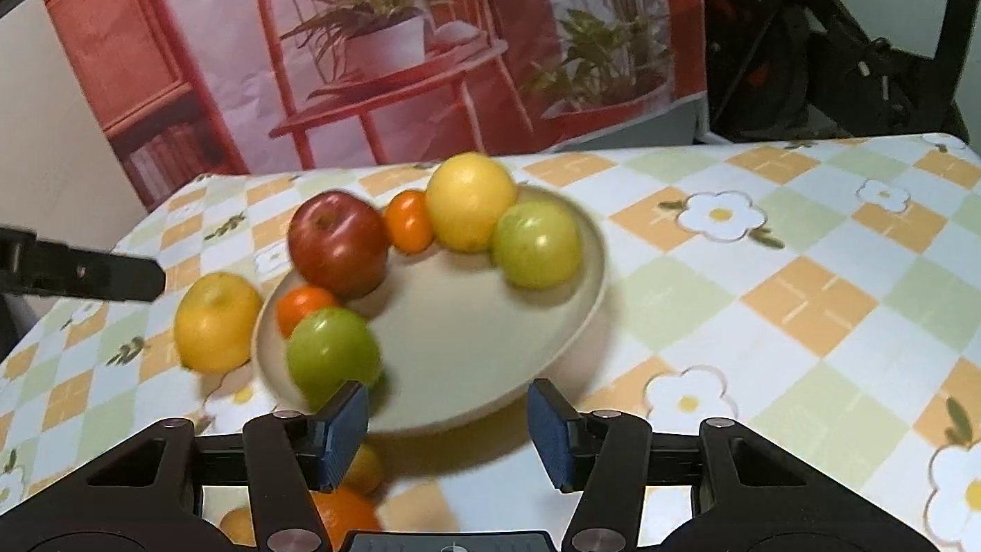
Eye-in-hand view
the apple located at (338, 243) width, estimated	0.06 m
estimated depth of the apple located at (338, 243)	0.28 m
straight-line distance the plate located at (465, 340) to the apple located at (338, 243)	0.09 m
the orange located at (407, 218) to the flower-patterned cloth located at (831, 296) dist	0.25 m
